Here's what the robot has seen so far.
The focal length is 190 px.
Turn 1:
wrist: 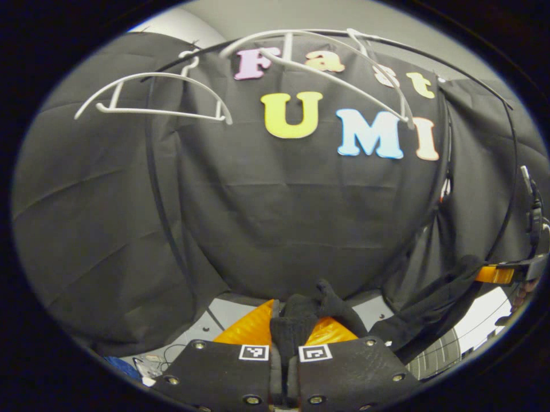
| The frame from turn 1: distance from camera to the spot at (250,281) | 43.0 in |
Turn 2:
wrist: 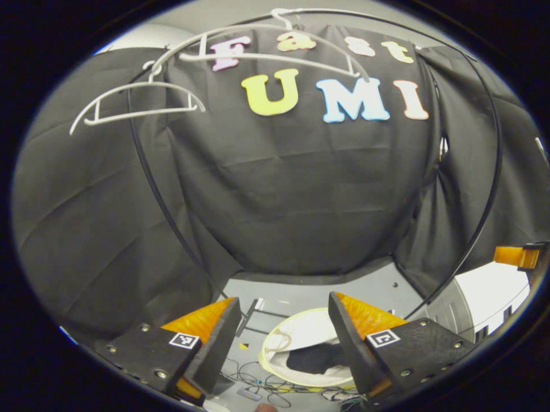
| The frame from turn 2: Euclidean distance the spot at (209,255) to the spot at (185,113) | 41.3 in |
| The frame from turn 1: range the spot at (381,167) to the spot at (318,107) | 18.6 in |
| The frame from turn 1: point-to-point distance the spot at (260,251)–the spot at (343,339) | 38.2 in |
